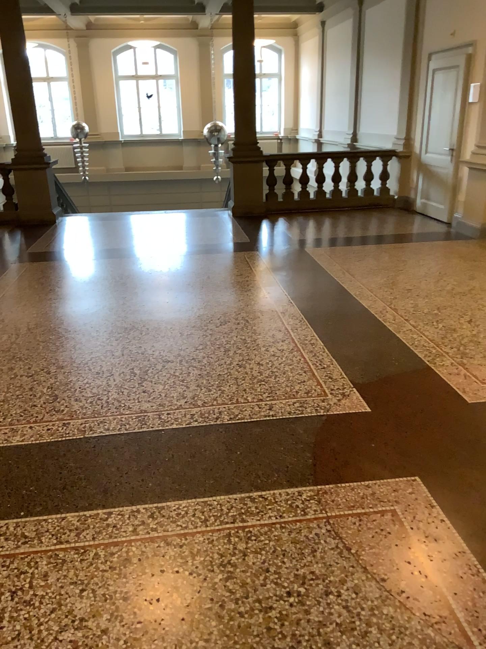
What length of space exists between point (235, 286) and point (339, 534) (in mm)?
3168

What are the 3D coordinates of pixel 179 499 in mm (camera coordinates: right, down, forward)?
(-257, 752, 2227)

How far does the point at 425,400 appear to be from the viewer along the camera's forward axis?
9.68 ft

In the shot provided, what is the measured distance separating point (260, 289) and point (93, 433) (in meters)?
2.51

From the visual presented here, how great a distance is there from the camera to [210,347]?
145 inches

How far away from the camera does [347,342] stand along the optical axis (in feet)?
12.2

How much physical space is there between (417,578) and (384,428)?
36.9 inches

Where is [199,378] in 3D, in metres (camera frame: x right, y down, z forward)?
(-0.25, 0.36, 3.26)

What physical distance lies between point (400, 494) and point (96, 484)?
1.28 m

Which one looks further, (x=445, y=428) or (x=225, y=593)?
(x=445, y=428)

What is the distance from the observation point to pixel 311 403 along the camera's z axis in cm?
295

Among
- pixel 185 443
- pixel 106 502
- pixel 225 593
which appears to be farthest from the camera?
pixel 185 443

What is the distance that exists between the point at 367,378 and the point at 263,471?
3.63 feet

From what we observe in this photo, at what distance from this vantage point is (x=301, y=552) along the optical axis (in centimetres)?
194

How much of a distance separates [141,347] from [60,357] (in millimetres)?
533

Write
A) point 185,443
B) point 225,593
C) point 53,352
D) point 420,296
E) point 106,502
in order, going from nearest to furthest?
point 225,593
point 106,502
point 185,443
point 53,352
point 420,296

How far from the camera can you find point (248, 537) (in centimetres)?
202

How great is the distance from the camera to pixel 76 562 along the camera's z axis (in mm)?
1918

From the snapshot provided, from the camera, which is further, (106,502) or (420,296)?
(420,296)

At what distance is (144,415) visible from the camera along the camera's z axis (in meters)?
2.86

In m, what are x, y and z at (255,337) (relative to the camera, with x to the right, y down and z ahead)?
(0.10, 0.14, 3.84)

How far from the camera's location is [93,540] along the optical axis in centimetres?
202

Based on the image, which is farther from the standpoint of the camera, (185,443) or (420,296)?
(420,296)
